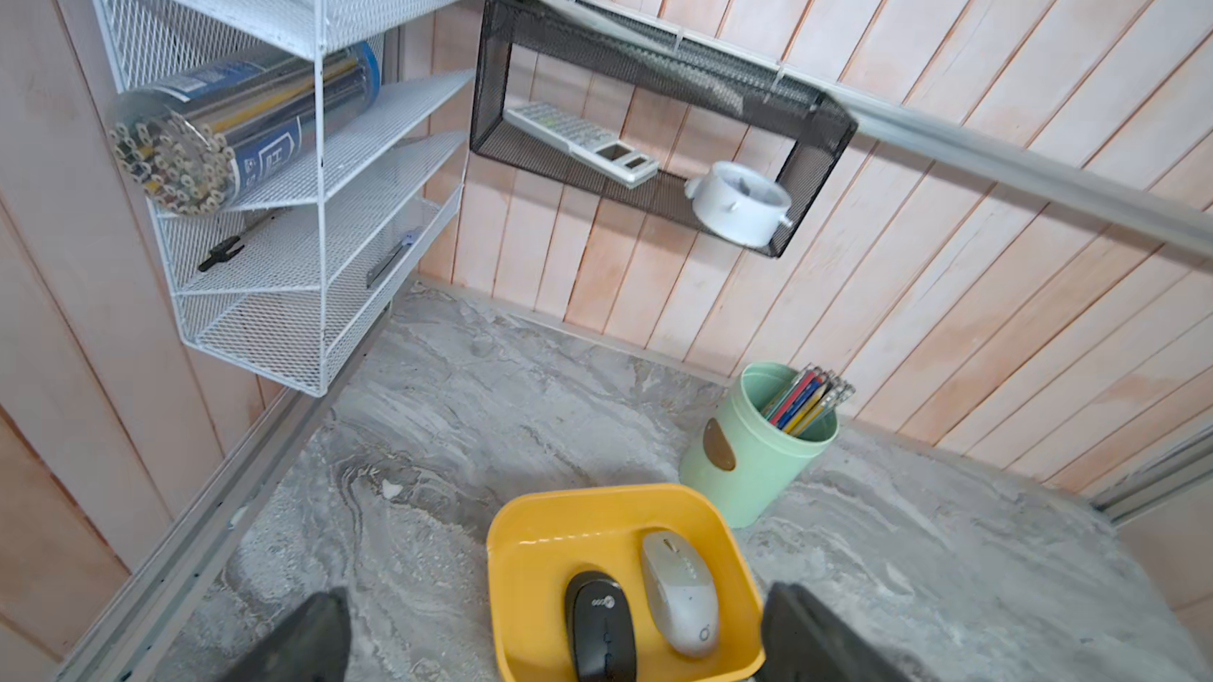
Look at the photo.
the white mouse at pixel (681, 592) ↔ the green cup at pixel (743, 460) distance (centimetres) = 13.3
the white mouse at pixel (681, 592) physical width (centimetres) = 6.2
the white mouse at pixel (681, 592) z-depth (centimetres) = 43.4
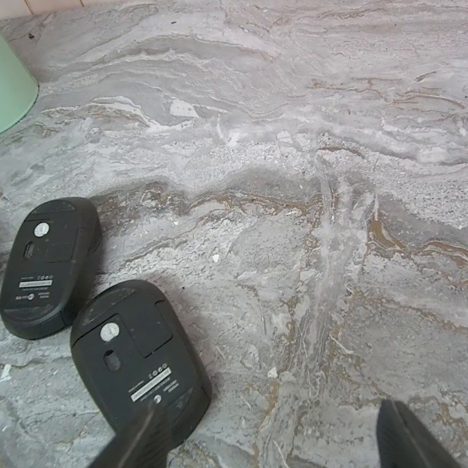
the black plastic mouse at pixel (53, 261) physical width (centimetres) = 6.0
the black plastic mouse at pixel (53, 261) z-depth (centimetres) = 24.2
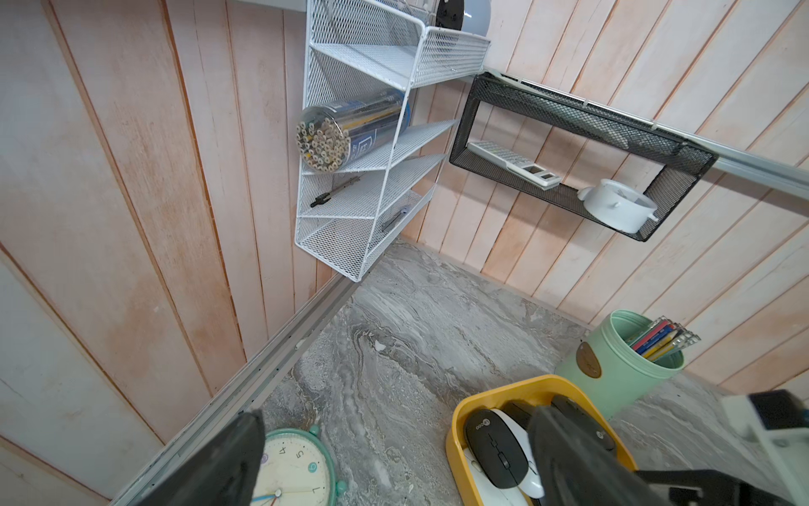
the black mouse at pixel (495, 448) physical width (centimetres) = 5.5
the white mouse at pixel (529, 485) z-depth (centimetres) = 34.7
